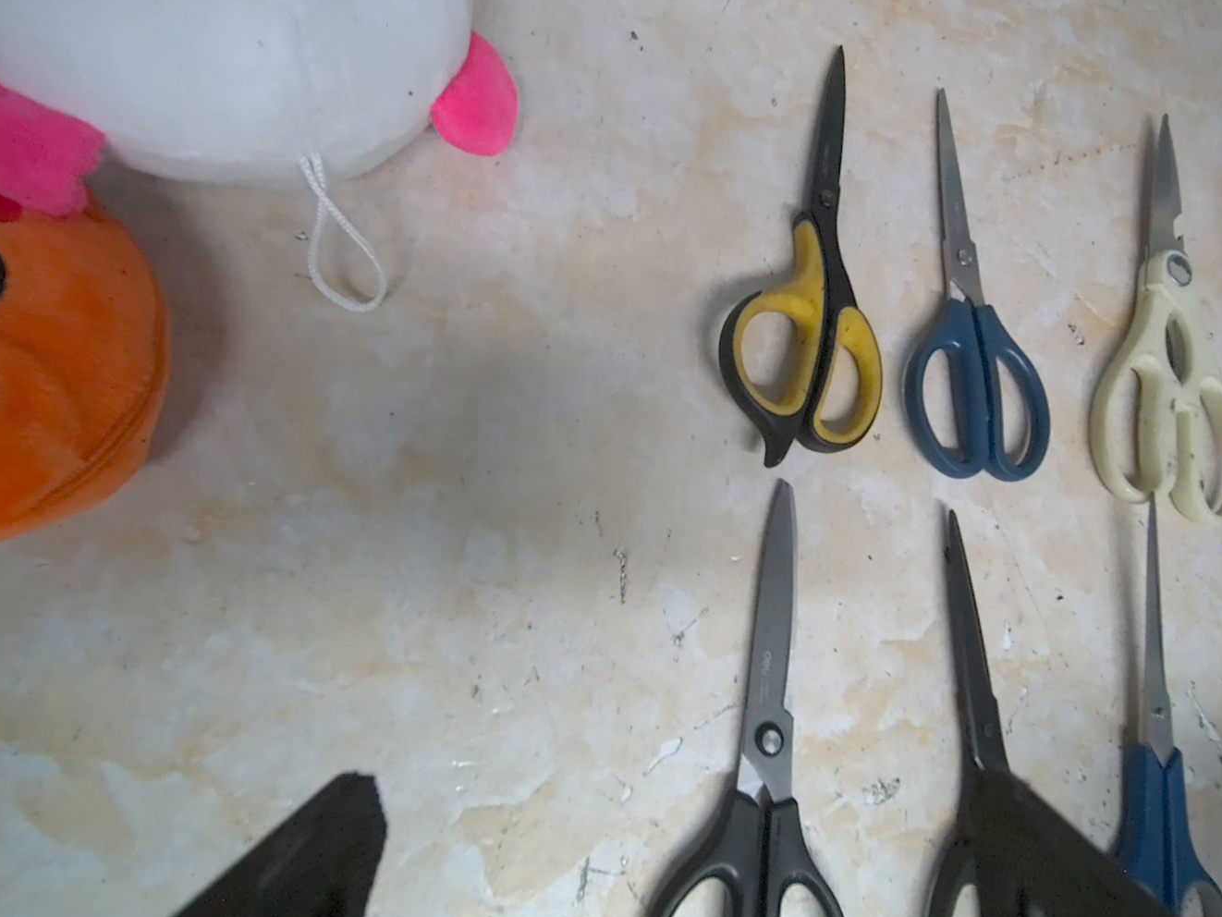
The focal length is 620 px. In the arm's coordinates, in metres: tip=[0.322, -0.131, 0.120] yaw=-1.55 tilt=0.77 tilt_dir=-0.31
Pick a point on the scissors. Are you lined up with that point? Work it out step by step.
Scissors: at (748, 854)
Spot straight below the gripper: (584, 711)
Offset right in the picture ≈ 0.052 m
Offset up in the picture ≈ -0.041 m
Picture right, in the arm's axes = (cos(yaw), sin(yaw)) = (cos(-1.55), sin(-1.55)) = (0.021, -1.000)
Picture up, in the arm's axes = (-sin(yaw), cos(yaw)) = (1.000, 0.021)
Move = offset right × picture right + offset up × picture up = 0.052 × (0.021, -1.000) + (-0.041) × (1.000, 0.021) = (-0.040, -0.053) m
Goal = tip + move = (0.322, -0.131) + (-0.040, -0.053) = (0.282, -0.184) m
Length of the move = √((-0.040)² + (-0.053)²) = 0.066 m
Lined up (within 0.02 m)? 0.066 ≥ 0.02, so no
